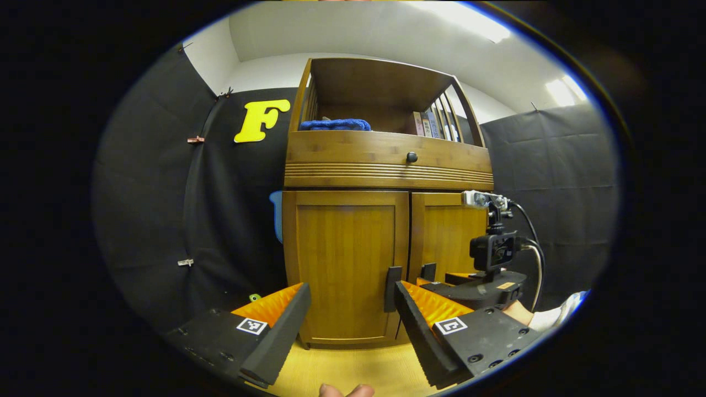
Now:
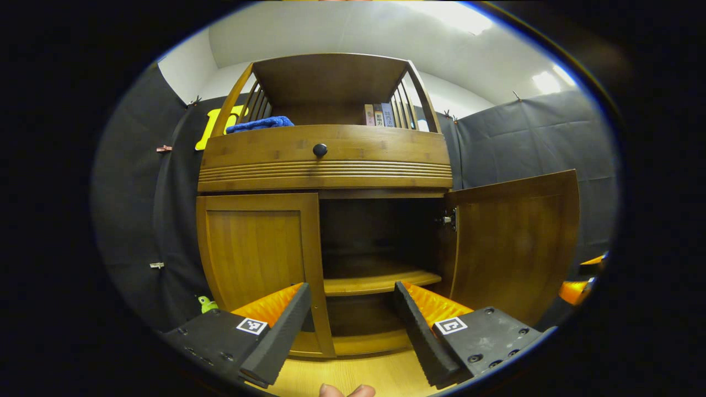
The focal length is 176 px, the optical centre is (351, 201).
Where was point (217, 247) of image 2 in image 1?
[305, 241]
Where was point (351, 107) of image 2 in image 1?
[395, 111]
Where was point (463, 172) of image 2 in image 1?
hidden
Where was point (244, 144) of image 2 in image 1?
[336, 143]
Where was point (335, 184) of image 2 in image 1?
[421, 185]
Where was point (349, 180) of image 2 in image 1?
[431, 182]
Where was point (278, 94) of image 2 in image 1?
[328, 93]
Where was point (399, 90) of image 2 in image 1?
[441, 100]
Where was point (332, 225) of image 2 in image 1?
hidden
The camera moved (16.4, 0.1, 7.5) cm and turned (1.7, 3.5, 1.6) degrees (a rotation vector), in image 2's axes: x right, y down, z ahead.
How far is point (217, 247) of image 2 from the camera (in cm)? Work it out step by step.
Same point in image 1: (305, 241)
Lens distortion: too large to triangulate
Depth by eye ≈ 28.0 cm
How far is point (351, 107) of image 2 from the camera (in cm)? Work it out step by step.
Same point in image 1: (395, 111)
Lens distortion: too large to triangulate
Depth by eye ≈ 75.9 cm
